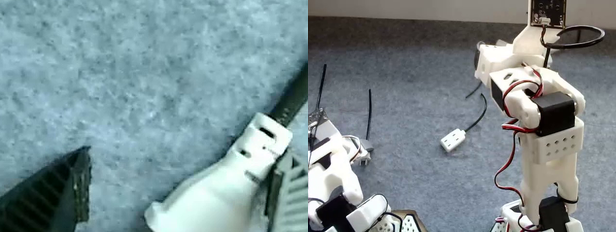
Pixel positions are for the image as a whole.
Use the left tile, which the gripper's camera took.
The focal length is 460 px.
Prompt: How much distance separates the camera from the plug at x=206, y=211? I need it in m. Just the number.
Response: 0.115

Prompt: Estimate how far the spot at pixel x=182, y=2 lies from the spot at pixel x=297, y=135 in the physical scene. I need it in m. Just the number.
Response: 0.043

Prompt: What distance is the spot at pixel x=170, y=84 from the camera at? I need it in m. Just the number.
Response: 0.109

